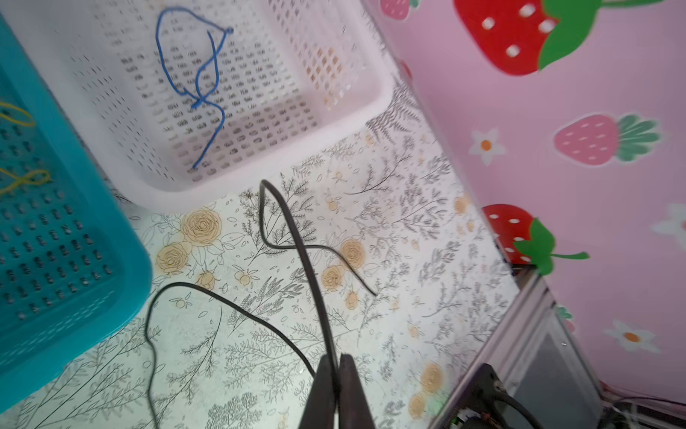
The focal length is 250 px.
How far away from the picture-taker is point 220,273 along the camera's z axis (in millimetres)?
268

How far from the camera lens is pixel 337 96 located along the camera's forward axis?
32.2 centimetres

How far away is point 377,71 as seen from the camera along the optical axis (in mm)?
273

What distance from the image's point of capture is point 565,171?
0.38m

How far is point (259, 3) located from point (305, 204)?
0.25 metres

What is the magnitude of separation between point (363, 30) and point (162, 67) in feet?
0.71

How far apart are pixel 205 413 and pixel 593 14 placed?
1.871ft

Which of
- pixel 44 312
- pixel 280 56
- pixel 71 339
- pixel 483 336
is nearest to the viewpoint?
pixel 71 339

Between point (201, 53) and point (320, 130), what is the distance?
191 millimetres

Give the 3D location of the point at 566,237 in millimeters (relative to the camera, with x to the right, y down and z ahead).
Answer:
(368, 36, 424)

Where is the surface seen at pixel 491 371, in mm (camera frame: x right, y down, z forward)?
(228, 226, 386)

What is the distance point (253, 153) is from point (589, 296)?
58.7 cm

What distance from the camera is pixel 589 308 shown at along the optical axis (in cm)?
45.2

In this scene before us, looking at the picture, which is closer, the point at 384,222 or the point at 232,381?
the point at 232,381

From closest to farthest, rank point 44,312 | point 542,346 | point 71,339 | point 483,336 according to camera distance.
1. point 71,339
2. point 44,312
3. point 483,336
4. point 542,346

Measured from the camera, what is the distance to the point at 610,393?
49.6cm

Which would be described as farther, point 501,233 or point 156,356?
point 501,233

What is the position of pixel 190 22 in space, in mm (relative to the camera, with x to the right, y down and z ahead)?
(-178, -208, 298)

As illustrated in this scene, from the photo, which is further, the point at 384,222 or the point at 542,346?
the point at 542,346

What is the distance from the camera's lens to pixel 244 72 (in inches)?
12.36

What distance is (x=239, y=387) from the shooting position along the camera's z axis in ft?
0.84

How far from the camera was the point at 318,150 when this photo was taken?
0.23 metres

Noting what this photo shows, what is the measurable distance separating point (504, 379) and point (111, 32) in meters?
0.67
